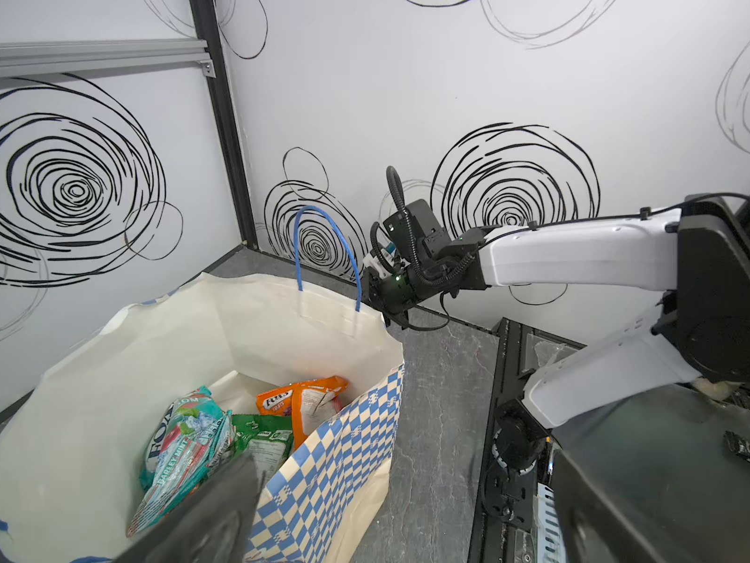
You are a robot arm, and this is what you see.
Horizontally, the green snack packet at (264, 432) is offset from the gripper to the left.
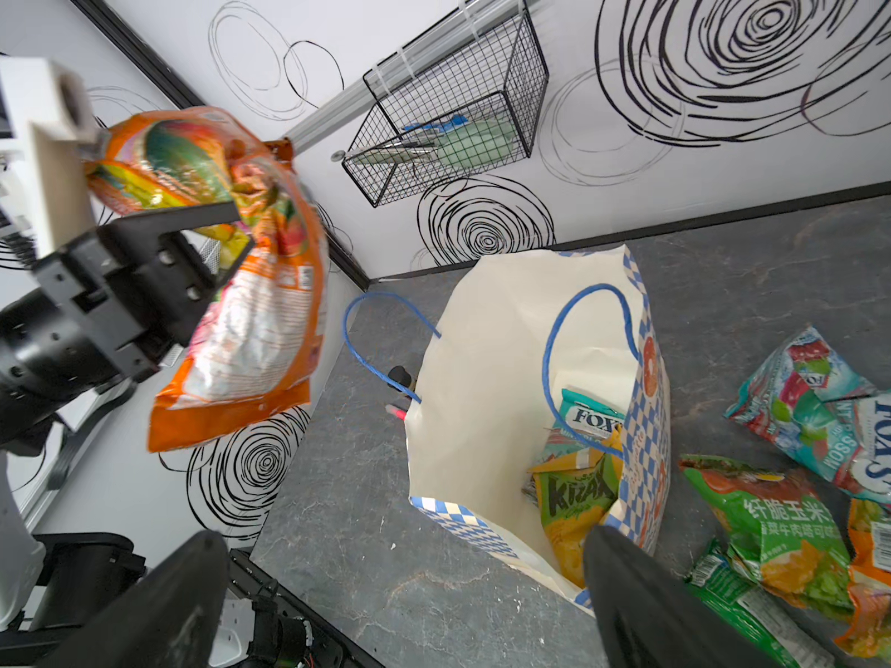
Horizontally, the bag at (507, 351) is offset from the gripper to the right.
